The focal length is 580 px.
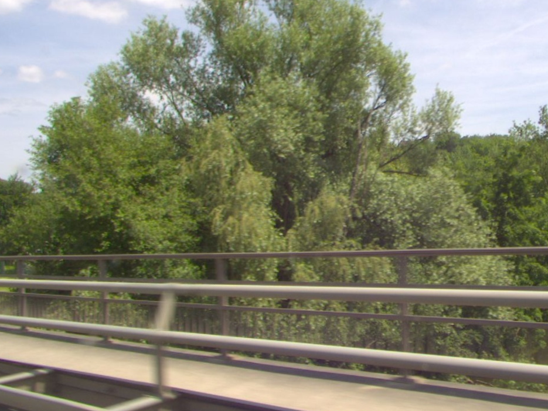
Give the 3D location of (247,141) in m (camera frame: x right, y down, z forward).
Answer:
(-0.79, -2.00, 19.61)

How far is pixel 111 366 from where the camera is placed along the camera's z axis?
6.99 meters

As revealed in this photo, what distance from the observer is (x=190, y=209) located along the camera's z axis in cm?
2087

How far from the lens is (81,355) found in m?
7.88

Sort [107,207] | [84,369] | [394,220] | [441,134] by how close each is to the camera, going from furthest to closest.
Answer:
[441,134] > [394,220] > [107,207] > [84,369]

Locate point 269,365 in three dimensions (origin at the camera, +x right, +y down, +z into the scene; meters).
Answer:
(-0.11, 4.16, 15.56)

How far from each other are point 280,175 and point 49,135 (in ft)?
25.7

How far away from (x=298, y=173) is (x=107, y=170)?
591 cm

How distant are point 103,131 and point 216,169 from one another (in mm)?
3920

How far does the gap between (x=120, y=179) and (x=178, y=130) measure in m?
7.37

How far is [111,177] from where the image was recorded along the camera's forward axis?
1913 centimetres

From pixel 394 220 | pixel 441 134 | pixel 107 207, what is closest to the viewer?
pixel 107 207

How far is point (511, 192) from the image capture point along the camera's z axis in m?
31.1

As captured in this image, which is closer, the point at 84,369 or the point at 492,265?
the point at 84,369

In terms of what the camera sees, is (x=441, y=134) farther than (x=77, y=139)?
Yes

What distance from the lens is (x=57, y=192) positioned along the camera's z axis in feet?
55.5

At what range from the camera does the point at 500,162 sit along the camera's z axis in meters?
29.5

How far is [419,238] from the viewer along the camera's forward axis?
20447mm

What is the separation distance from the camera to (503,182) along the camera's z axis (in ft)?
95.1

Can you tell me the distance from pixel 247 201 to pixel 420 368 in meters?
11.6

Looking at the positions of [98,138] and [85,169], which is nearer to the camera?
[85,169]

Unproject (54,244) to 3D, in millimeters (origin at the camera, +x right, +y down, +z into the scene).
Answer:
(-6878, 1261, 19938)

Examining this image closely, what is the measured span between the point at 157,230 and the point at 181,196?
9.08ft
